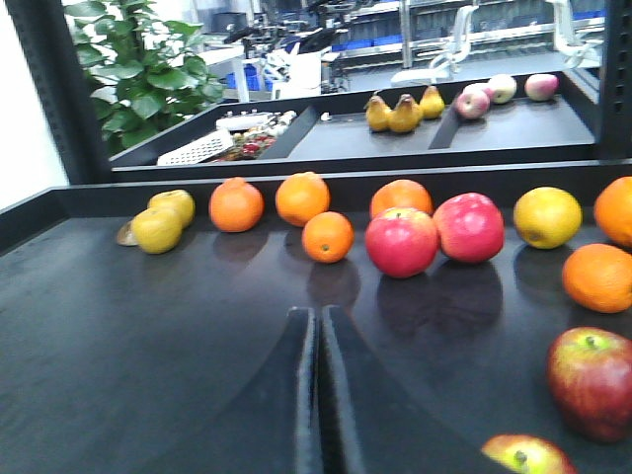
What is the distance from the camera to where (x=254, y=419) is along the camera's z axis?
0.071 meters

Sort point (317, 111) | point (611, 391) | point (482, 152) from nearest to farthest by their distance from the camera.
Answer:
1. point (611, 391)
2. point (482, 152)
3. point (317, 111)

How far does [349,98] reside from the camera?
1.642 metres

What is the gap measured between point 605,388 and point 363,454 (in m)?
0.374

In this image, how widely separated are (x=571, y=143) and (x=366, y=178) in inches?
14.20

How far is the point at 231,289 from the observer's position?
0.699m

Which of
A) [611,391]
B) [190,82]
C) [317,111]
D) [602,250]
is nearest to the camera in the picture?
[611,391]

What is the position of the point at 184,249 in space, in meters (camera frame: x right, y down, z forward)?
(-0.224, 0.047, 0.851)

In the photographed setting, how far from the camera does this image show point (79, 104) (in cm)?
104.6

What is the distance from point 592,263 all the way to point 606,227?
16.4cm

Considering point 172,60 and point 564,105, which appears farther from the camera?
point 172,60

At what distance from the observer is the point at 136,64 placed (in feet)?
7.954

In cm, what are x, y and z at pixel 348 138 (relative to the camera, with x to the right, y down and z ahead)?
(9.8, -23.4, 136.9)

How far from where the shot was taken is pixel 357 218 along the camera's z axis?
0.871 metres

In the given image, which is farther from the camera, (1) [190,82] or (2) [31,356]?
(1) [190,82]

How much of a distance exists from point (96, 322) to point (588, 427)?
582 millimetres

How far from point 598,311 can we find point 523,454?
292 millimetres

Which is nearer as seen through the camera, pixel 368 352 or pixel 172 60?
pixel 368 352

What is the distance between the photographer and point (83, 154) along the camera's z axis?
3.537ft

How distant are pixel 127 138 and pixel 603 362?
2.430 metres

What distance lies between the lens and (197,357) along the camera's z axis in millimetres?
566

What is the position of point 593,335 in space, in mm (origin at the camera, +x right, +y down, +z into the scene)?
(224, 90, 394)

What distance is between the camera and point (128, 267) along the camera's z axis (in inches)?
32.17
